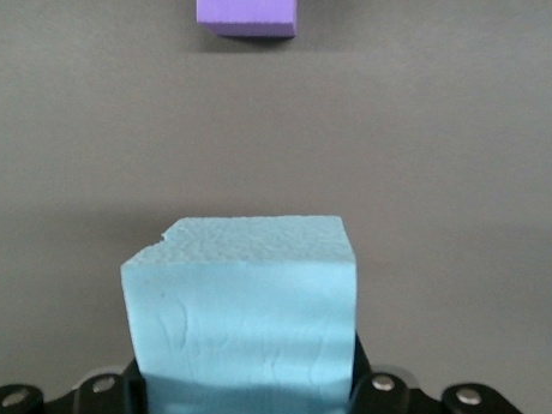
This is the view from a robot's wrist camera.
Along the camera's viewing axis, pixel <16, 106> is 0.367 m out.
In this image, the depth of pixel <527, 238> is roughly 0.360 m.
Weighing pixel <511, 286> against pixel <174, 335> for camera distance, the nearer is pixel <174, 335>.
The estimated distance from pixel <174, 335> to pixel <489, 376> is 0.348 m.
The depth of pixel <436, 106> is 0.344 m.
